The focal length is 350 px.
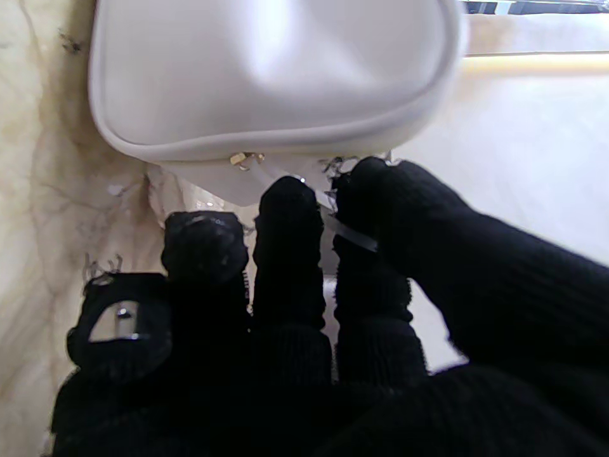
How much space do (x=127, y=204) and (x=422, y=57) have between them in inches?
6.29

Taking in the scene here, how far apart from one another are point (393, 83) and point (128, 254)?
165 mm

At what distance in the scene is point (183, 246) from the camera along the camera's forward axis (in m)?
0.080

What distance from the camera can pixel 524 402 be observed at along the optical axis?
0.164 feet

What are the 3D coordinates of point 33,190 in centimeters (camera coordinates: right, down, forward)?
(-10.3, -1.4, 12.1)

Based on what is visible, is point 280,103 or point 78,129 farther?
point 78,129

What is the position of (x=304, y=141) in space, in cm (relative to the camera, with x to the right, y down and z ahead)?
(0.0, -2.9, 11.5)

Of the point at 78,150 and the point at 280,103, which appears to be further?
the point at 78,150

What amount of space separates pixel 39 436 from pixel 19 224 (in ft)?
0.312

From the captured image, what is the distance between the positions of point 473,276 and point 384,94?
68 millimetres

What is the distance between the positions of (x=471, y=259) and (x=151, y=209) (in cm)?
19.6

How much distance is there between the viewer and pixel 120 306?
7.0cm

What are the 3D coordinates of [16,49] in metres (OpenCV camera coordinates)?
(-0.097, -0.061, 0.107)

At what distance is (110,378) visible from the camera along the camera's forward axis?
0.063m

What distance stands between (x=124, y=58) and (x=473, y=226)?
0.414ft

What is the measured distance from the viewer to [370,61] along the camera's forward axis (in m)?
0.114

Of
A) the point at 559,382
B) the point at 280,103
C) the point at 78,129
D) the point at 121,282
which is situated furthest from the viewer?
the point at 78,129

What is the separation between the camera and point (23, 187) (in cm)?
11.7

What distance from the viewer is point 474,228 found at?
0.071m

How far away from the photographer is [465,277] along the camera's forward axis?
0.067m

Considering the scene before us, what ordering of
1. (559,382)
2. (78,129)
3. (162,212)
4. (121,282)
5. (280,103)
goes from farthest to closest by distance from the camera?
1. (162,212)
2. (78,129)
3. (280,103)
4. (121,282)
5. (559,382)

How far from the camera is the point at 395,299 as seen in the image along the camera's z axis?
0.108m

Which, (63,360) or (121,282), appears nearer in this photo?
(121,282)
